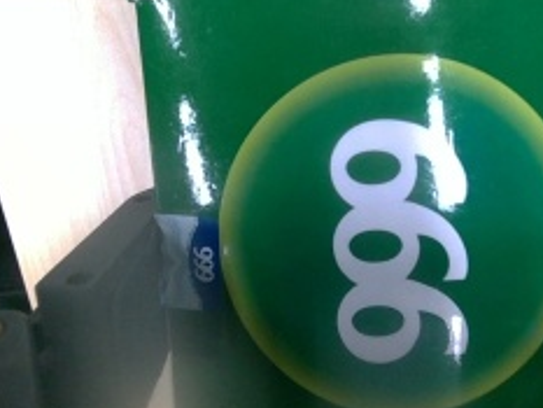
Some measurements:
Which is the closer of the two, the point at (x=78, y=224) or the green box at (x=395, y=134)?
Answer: Looks like the green box at (x=395, y=134).
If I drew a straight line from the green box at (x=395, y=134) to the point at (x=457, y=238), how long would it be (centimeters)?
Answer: Best guess: 1.9 cm.
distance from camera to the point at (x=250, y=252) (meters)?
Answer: The depth is 0.081 m.
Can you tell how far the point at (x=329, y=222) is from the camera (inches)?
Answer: Its depth is about 3.0 in.
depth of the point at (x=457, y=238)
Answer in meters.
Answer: 0.074 m.
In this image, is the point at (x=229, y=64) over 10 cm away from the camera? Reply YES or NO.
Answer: NO.
